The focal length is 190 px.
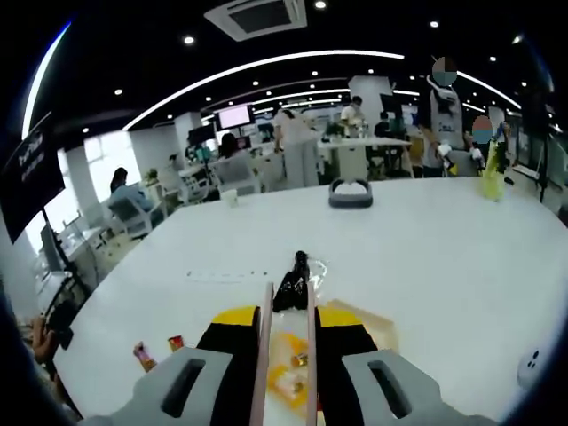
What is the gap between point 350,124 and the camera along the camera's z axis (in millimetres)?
3084

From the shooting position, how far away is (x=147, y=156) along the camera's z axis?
4185mm

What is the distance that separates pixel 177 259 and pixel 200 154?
3552 mm

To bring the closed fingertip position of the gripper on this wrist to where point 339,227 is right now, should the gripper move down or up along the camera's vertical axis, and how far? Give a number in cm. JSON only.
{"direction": "up", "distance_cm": 3.3}

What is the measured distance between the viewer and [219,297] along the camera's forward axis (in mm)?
389

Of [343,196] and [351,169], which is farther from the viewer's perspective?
[351,169]

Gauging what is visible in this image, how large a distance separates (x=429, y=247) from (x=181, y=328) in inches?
24.86

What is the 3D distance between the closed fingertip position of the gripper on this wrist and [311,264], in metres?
0.33

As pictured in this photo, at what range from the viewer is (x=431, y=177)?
972 mm

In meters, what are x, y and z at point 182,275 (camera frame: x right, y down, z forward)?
(-0.302, 0.161, 0.476)

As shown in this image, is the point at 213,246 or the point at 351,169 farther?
the point at 351,169

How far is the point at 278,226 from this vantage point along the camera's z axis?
0.64 m

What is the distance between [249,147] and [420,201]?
2.62 m

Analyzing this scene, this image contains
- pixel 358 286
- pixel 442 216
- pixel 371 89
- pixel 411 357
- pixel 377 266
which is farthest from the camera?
pixel 371 89

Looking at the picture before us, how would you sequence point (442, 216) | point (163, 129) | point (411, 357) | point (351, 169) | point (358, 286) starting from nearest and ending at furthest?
point (411, 357)
point (358, 286)
point (442, 216)
point (351, 169)
point (163, 129)

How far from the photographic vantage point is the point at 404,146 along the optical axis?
2.54m

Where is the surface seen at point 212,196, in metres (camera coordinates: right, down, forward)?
(-0.966, -0.314, 2.347)

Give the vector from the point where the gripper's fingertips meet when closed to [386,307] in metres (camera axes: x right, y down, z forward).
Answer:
(0.176, 0.107, 0.162)

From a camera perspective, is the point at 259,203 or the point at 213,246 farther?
the point at 259,203

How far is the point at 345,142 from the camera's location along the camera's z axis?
8.601ft

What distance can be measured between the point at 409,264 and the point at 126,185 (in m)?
2.17

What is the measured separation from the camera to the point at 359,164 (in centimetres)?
243.3

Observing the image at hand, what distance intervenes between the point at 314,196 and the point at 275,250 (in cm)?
39.6

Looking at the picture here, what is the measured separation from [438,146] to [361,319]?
1148 millimetres

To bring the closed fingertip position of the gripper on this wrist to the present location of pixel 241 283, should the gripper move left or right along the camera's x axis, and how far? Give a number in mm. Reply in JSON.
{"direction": "left", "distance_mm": 116}

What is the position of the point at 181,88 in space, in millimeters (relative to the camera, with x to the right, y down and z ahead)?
(-2342, -2967, 2980)

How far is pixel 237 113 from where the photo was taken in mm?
2446
